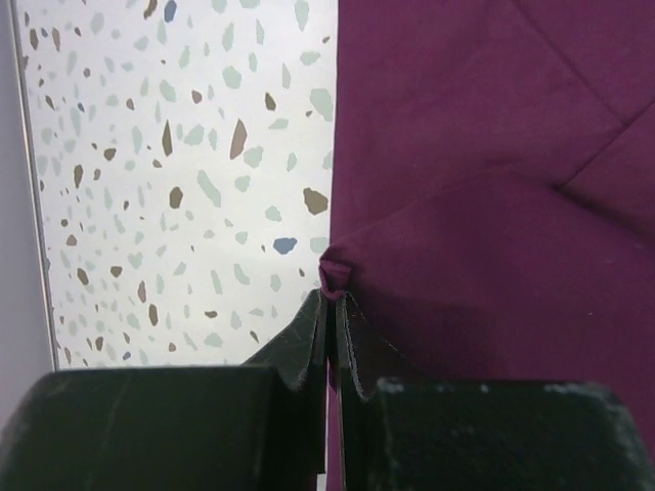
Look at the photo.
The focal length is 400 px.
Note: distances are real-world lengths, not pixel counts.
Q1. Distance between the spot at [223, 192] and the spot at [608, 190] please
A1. About 0.23 m apart.

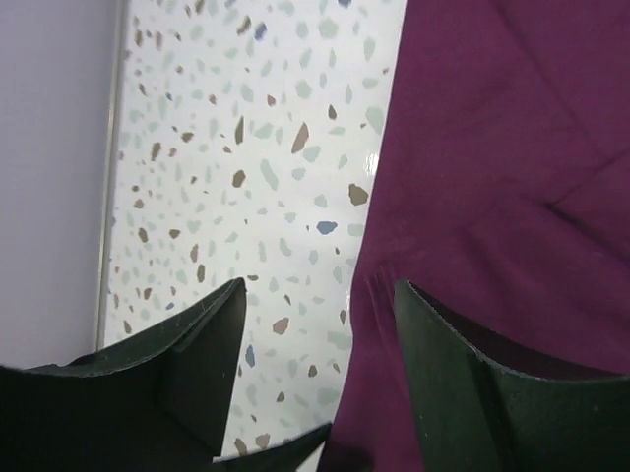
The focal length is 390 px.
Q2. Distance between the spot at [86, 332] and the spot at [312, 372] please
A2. About 0.44 m apart.

